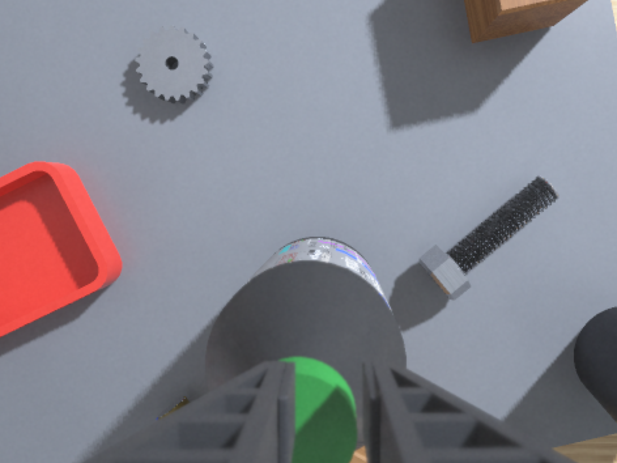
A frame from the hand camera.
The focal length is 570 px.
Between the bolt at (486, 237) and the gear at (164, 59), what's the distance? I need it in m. 0.184
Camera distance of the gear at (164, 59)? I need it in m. 0.291
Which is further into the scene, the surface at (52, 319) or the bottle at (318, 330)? surface at (52, 319)
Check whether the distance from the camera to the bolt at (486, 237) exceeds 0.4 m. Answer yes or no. no
